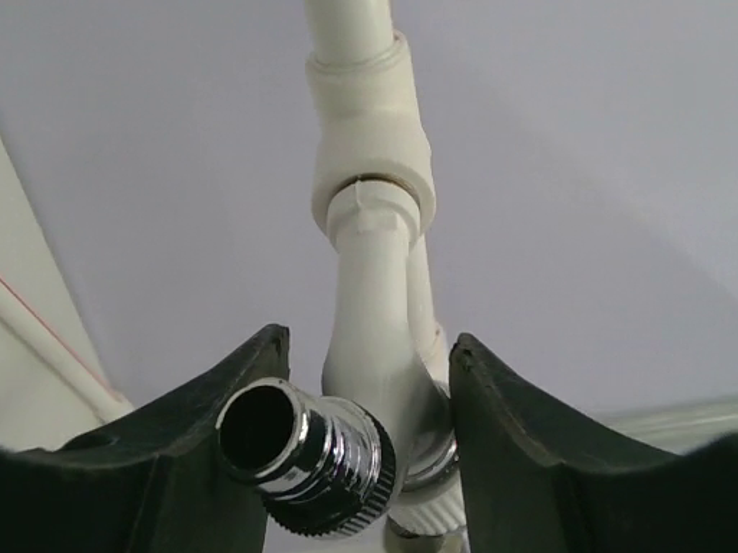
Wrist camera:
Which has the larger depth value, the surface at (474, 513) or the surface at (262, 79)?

surface at (262, 79)

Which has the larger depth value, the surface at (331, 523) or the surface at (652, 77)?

surface at (652, 77)

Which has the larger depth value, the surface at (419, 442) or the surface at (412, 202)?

surface at (412, 202)

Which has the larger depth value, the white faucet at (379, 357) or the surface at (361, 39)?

surface at (361, 39)

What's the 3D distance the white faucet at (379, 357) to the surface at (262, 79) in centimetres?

47.2

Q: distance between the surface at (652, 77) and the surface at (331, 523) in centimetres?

56.4

